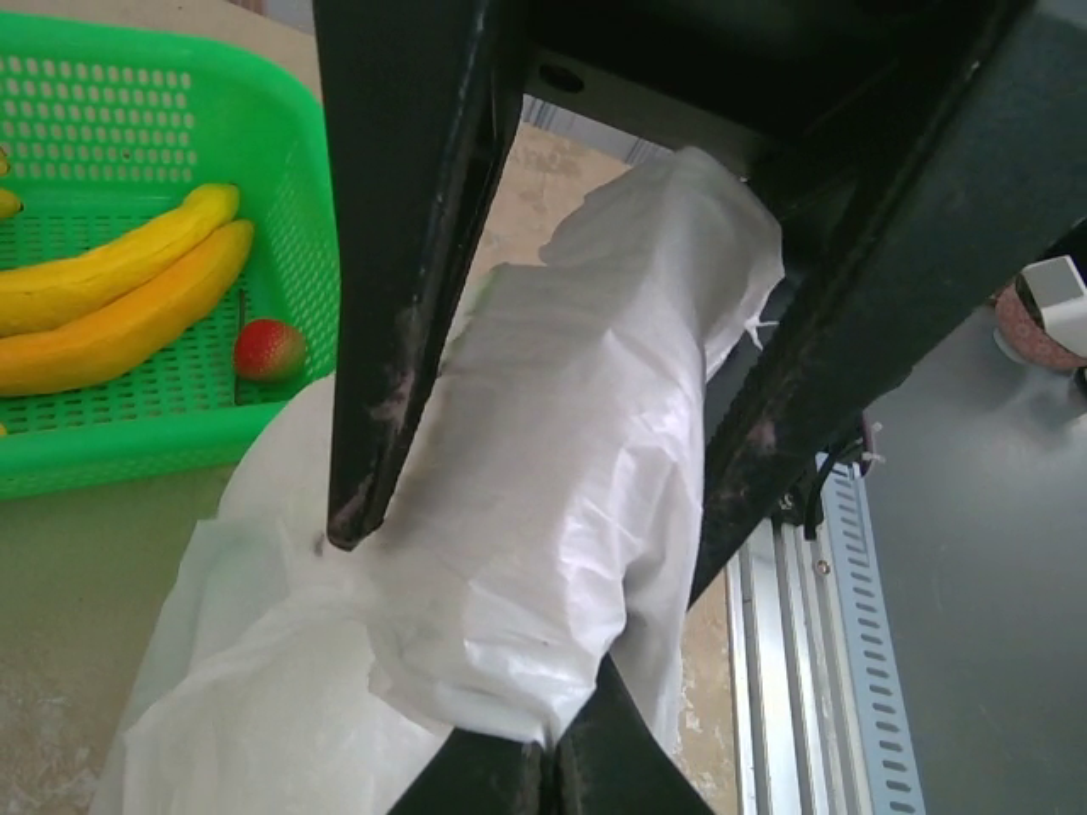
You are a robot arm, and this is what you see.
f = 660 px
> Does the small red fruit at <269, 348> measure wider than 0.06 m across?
Nope.
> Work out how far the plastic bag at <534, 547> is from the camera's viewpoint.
0.071 m.
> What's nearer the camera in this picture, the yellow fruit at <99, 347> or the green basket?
The yellow fruit.
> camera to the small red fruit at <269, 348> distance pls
0.360 m.
